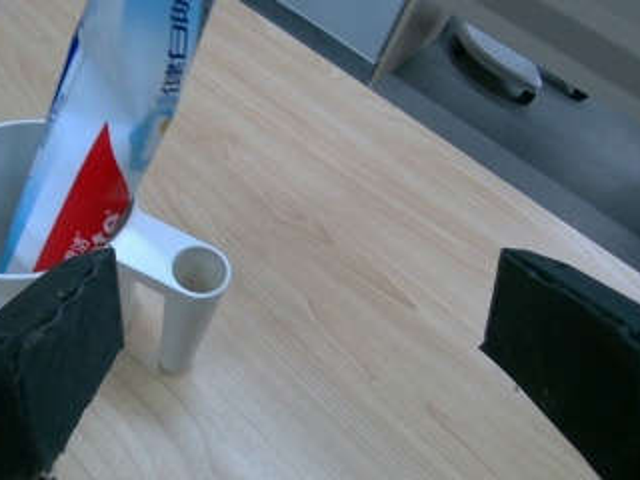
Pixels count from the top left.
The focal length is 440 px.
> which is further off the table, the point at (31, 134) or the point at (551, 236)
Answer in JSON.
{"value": "point at (31, 134)"}
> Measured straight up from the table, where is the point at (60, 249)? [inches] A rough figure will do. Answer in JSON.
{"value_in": 3}
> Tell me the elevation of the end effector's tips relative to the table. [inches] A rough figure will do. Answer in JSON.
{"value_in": 6}
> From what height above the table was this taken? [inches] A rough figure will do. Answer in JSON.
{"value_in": 9}
